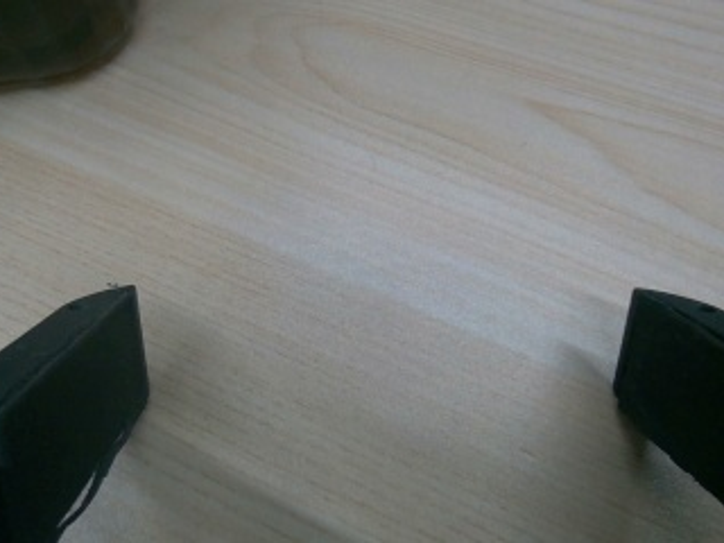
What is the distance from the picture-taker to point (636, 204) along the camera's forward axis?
0.407ft

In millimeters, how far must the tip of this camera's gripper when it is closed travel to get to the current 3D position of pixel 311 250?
19

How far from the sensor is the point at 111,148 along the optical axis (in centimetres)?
12.5

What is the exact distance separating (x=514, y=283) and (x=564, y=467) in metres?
0.039

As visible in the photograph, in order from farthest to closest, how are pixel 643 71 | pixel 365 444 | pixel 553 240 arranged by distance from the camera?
pixel 643 71 > pixel 553 240 > pixel 365 444

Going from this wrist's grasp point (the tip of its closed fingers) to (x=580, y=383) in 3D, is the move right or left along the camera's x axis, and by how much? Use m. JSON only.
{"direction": "right", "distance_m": 0.042}

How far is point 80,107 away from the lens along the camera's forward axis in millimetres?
131

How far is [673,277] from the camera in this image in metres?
0.115

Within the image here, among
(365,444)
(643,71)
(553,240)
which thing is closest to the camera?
(365,444)

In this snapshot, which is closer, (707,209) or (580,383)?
(580,383)

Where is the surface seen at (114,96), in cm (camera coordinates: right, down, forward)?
(-7.0, -4.9, 13.4)

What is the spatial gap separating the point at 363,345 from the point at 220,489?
0.129 ft

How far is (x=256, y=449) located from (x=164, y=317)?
35 mm

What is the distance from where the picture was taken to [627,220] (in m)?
0.122

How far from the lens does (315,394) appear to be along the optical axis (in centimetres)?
10.0

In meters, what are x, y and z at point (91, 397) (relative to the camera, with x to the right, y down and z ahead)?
(-0.038, 0.018, 0.067)

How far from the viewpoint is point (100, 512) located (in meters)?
0.088

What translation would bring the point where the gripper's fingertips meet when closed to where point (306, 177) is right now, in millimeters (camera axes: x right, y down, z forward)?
(-17, -30, 11)

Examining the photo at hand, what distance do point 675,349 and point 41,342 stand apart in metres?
0.090

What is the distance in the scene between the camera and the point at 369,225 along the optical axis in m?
0.118

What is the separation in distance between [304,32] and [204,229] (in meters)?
0.073

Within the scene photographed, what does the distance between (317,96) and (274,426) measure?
0.292ft

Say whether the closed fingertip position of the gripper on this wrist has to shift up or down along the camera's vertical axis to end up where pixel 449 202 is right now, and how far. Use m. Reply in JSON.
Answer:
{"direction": "up", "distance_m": 0.023}

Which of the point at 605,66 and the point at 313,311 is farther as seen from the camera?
the point at 605,66

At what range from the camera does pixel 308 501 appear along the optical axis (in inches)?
3.56

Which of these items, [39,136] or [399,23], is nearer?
[39,136]

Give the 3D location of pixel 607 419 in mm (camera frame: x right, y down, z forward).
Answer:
(49, 29, 100)
